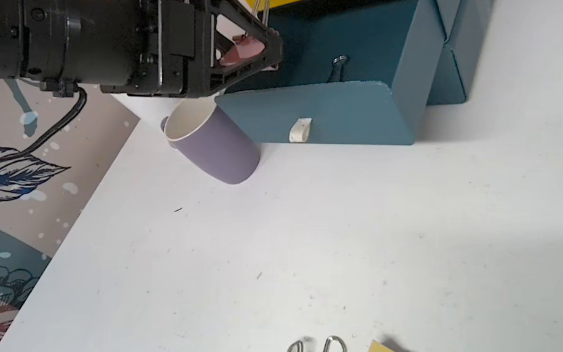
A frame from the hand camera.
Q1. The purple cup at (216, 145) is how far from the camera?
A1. 19 in.

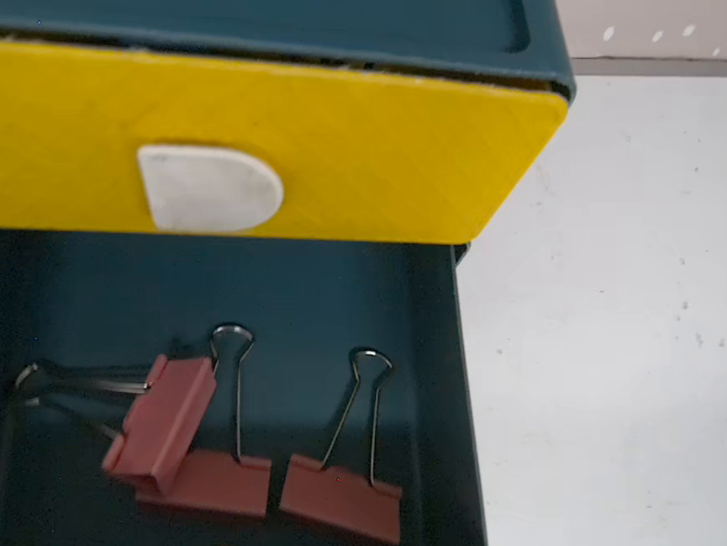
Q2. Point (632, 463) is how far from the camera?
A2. 14 in.

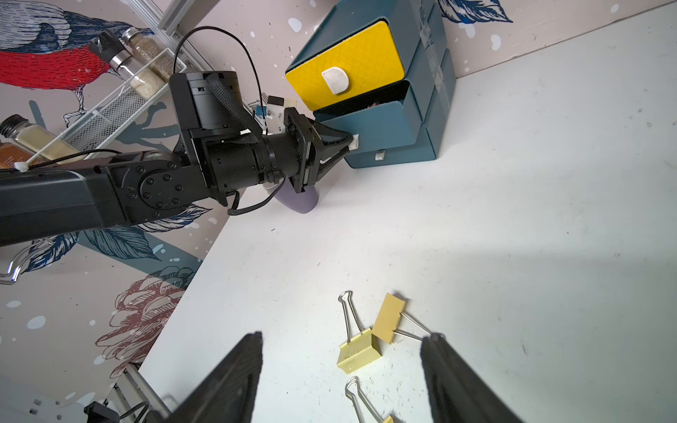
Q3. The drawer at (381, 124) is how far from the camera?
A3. 14 in.

